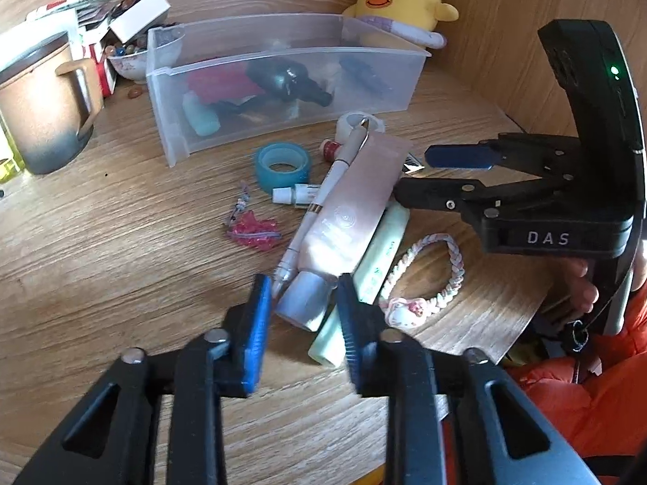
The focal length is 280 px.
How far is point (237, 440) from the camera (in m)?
0.091
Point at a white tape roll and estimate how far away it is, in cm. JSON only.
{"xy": [346, 121], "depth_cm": 21.4}
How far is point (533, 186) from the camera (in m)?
0.105
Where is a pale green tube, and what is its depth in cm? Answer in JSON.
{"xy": [326, 350], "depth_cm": 11.1}
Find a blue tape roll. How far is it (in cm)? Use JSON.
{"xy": [273, 154], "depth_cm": 19.5}
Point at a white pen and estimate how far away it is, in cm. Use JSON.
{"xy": [283, 274], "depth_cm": 12.9}
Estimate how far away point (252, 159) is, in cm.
21.0
